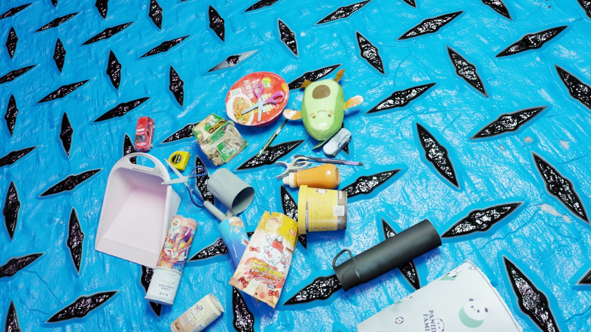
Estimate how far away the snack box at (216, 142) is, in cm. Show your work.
Edges: (204, 118), (234, 157)
Actual size parallel to the image plane ≈ 13.9 cm
Apparent size = √((234 − 204)² + (157 − 118)²) = 49 px
Focal length ≈ 420 px
Distance = focal length × actual size ÷ apparent size = 420 × 13.9 ÷ 49 = 119.1 cm
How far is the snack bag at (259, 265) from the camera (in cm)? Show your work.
Edges: (287, 216), (249, 295)
Actual size parallel to the image plane ≈ 20.7 cm
Apparent size = √((287 − 249)² + (295 − 216)²) = 88 px
Distance = focal length × actual size ÷ apparent size = 420 × 20.7 ÷ 88 = 98.8 cm
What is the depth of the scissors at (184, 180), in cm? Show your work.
Edges: (166, 162), (206, 170)
Actual size parallel to the image plane ≈ 11.1 cm
Apparent size = √((206 − 166)² + (170 − 162)²) = 41 px
Distance = focal length × actual size ÷ apparent size = 420 × 11.1 ÷ 41 = 113.7 cm
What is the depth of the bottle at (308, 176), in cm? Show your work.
Edges: (283, 177), (340, 177)
Actual size parallel to the image plane ≈ 14.8 cm
Apparent size = 340 − 283 = 57 px
Distance = focal length × actual size ÷ apparent size = 420 × 14.8 ÷ 57 = 109.1 cm
